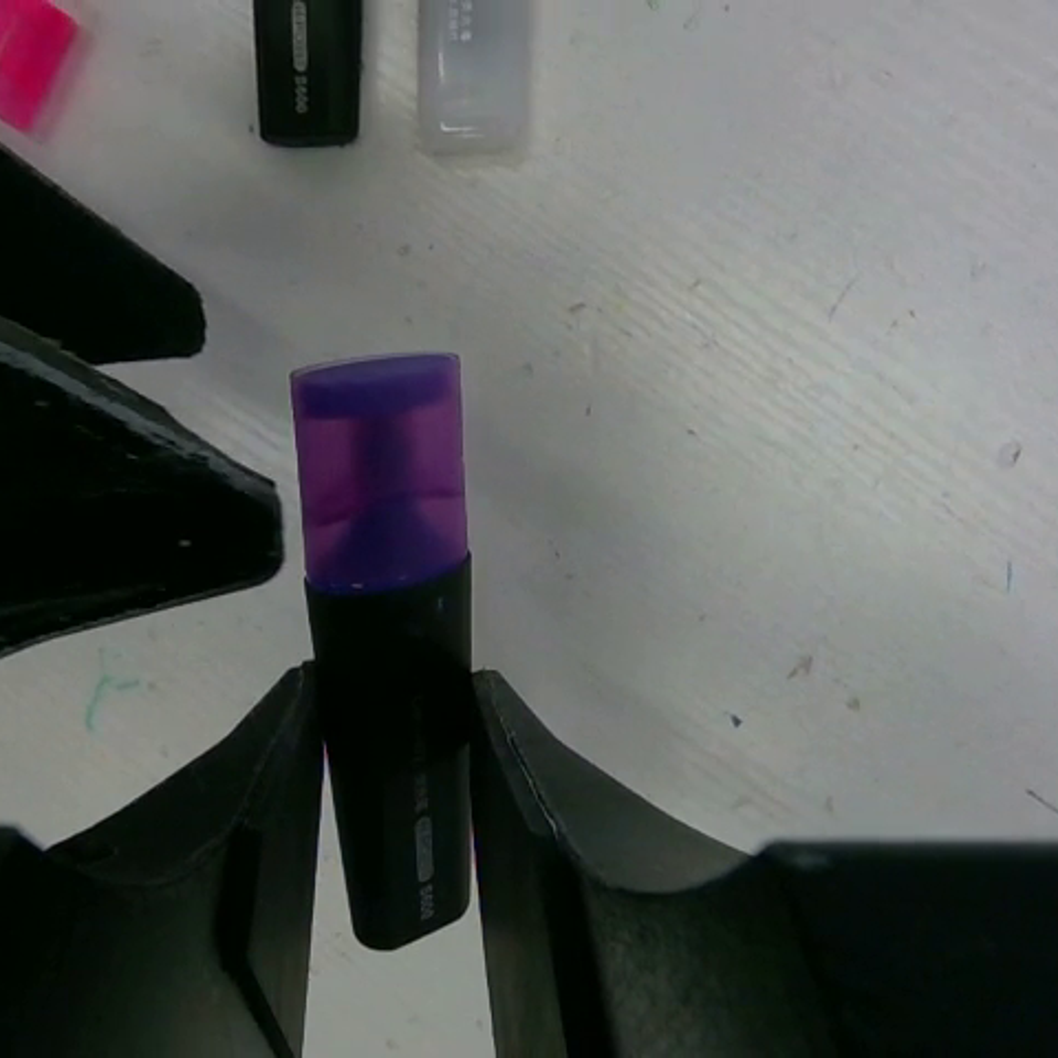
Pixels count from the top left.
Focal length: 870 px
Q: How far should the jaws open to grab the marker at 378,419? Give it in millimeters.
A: 24 millimeters.
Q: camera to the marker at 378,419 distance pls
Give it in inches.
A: 4.7 inches.
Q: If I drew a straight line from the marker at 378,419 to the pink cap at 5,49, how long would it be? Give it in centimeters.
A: 16.6 centimeters.
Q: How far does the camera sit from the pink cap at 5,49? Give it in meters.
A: 0.209 meters.
